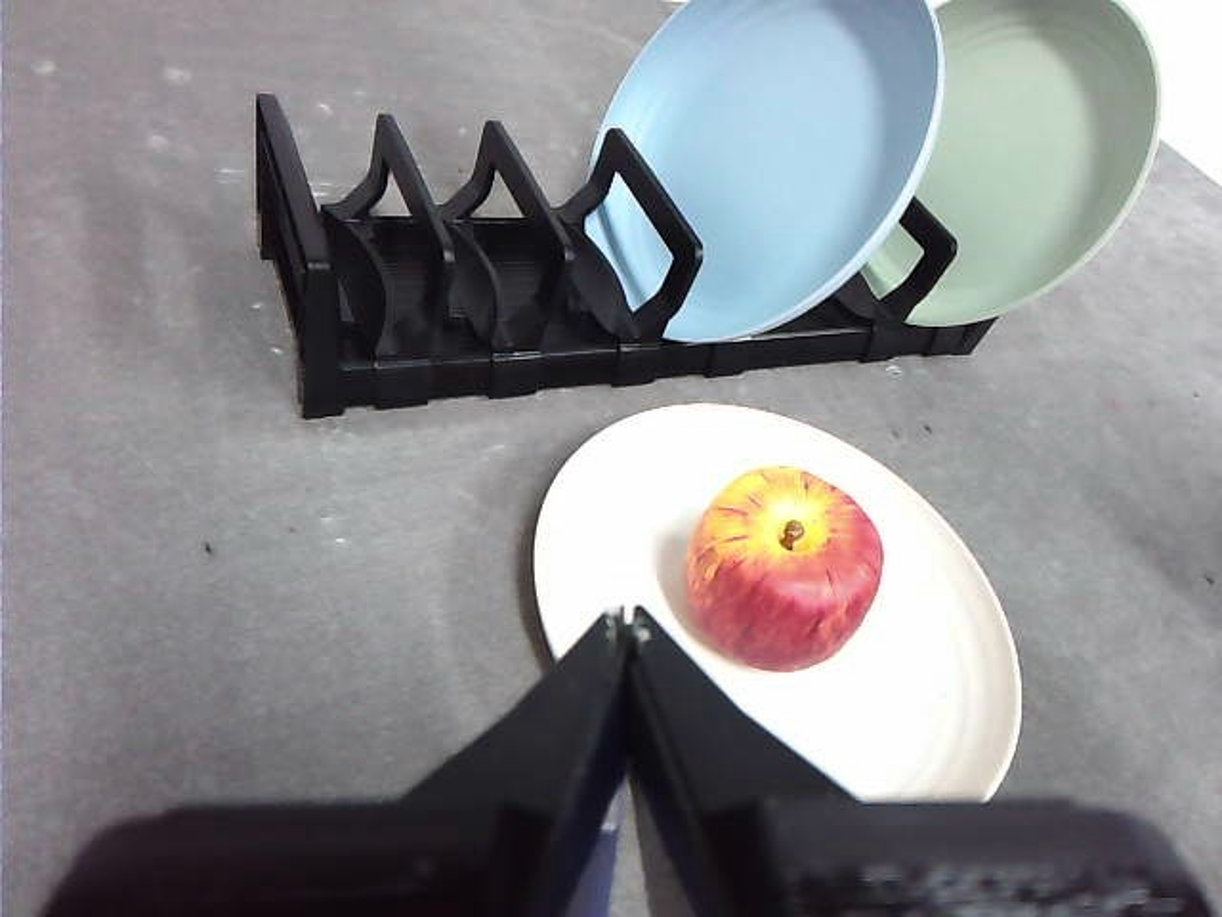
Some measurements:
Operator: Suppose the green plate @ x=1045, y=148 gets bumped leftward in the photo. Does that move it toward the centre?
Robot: yes
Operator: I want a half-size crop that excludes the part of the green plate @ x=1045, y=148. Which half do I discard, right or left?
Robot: right
